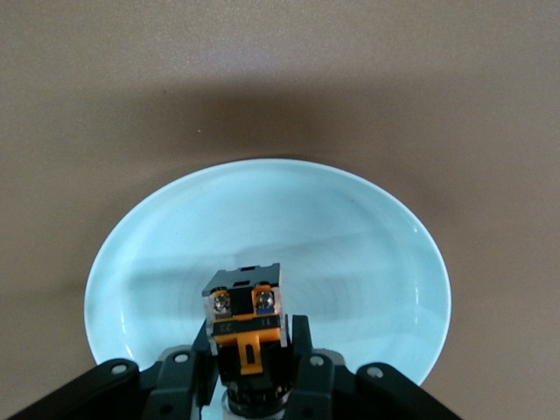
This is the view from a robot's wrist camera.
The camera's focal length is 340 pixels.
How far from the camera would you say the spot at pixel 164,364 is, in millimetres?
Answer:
116 millimetres, roughly.
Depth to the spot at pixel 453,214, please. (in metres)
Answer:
I'd estimate 0.172 metres.
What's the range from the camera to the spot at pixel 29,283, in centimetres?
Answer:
Estimated at 17.4 centimetres.
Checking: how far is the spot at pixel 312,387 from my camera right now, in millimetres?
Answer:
The depth is 98 millimetres.
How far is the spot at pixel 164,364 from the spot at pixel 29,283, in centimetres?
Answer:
I get 10.9 centimetres.
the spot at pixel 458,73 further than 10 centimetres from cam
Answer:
Yes
